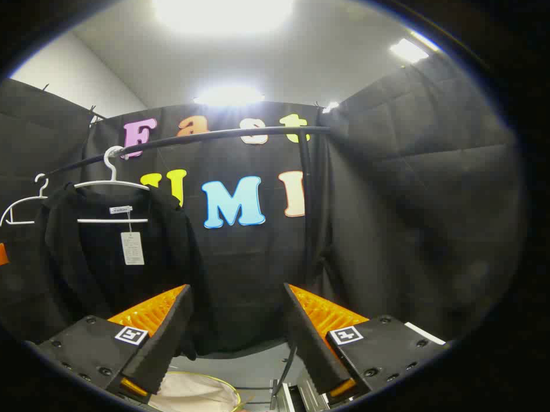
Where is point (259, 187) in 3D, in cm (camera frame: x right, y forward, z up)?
(-8.4, 105.6, 11.8)

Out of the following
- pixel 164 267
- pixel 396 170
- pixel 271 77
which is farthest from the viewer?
pixel 271 77

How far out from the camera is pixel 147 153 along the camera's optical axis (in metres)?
0.954

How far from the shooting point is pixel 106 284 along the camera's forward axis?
0.267 metres

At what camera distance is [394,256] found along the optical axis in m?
0.700

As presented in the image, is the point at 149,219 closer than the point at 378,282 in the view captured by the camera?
Yes

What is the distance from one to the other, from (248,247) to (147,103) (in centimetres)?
317.4

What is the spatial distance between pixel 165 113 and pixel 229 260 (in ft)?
3.922

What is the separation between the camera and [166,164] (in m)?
0.978

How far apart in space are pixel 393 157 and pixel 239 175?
0.832 m

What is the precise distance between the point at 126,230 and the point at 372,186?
3.259 ft

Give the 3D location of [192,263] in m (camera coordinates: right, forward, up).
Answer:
(-0.221, 0.457, -0.182)

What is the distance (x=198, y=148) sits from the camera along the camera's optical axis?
1.036 meters

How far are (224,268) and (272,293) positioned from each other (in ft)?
1.081

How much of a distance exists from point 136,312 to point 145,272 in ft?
1.236

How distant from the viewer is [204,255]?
931 mm

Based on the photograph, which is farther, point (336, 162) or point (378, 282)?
point (336, 162)

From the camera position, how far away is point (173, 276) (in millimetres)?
397

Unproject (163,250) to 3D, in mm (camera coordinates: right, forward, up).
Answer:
(-263, 379, -122)

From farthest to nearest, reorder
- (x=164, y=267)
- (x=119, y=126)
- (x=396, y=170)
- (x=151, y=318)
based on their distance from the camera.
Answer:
(x=119, y=126) > (x=396, y=170) > (x=164, y=267) > (x=151, y=318)

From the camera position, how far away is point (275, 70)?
2.036 metres

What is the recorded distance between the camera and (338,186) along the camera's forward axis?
40.03 inches
